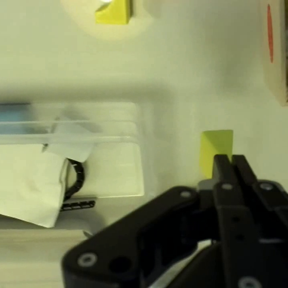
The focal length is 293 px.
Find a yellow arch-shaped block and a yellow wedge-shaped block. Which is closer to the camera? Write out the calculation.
Yellow arch-shaped block: at (121, 14), depth ≈ 26.8 cm
Yellow wedge-shaped block: at (213, 145), depth ≈ 19.5 cm
Compare the depths: 19.5 < 26.8
Answer: yellow wedge-shaped block
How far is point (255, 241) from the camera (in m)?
0.087
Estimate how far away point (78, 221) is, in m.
0.434
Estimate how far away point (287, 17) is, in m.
0.280
